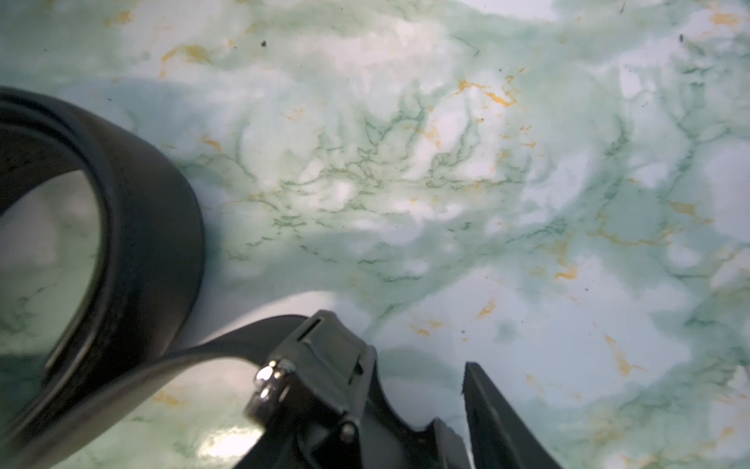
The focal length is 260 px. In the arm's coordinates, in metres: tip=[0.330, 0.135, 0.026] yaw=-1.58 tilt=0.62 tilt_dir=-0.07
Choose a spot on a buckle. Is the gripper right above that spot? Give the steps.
Buckle: pixel (320, 358)
Going straight down, the gripper lands at: (388, 365)
Offset right in the image ≈ -0.019 m
Offset up in the image ≈ 0.015 m
Image right, in the arm's axes = (cos(yaw), sin(yaw)) = (cos(-1.58), sin(-1.58)) = (-0.009, -1.000)
Image up, in the arm's axes = (-sin(yaw), cos(yaw)) = (1.000, -0.009)
Move = offset right * image right + offset up * image up = -0.019 * (-0.009, -1.000) + 0.015 * (1.000, -0.009) = (0.015, 0.019) m
New position = tip + move = (0.330, 0.135) + (0.015, 0.019) = (0.345, 0.154) m
Distance to move = sqrt(0.015^2 + 0.019^2) = 0.024 m
Lined up (within 0.02 m)? 0.024 >= 0.02, so no
